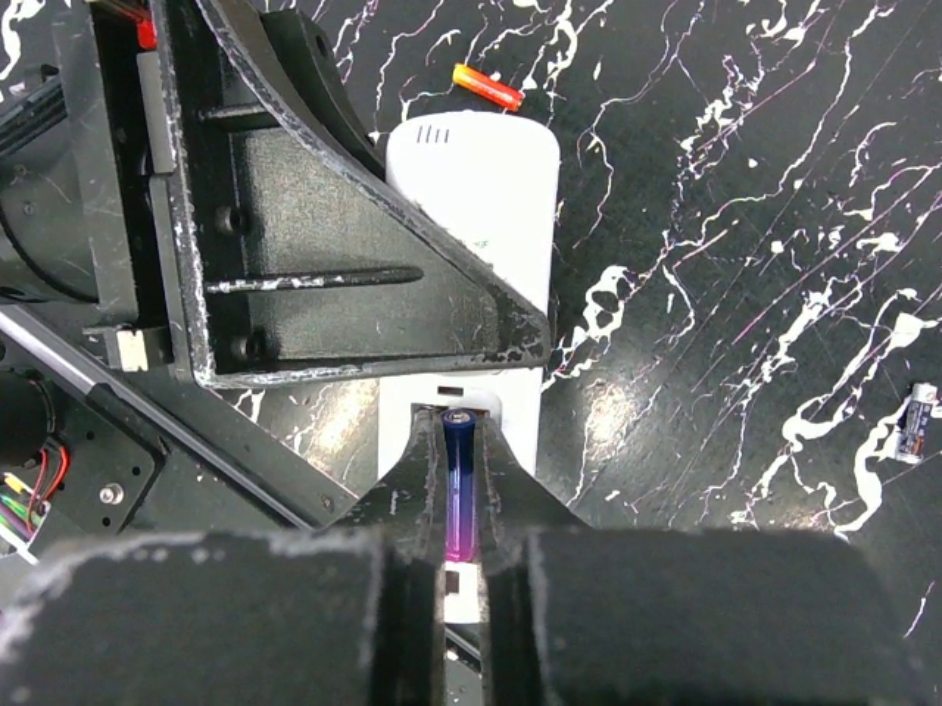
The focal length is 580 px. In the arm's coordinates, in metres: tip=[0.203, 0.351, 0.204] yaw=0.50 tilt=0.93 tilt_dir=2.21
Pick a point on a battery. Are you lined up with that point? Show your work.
Battery: at (917, 425)
Going straight down, the gripper lands at: (469, 434)
Gap right in the picture: about 0.201 m
Gap up in the picture: about -0.010 m
Picture right, in the arm's axes = (cos(yaw), sin(yaw)) = (cos(0.50), sin(0.50)) = (0.878, 0.479)
Picture up, in the arm's axes = (-sin(yaw), cos(yaw)) = (-0.479, 0.878)
Move = gap right * picture right + gap up * picture up = 0.201 * (0.878, 0.479) + (-0.010) * (-0.479, 0.878) = (0.181, 0.087) m
Goal = tip + move = (0.203, 0.351) + (0.181, 0.087) = (0.384, 0.438) m
Distance to move = sqrt(0.181^2 + 0.087^2) = 0.201 m
Lined up (within 0.02 m)? 0.201 >= 0.02, so no
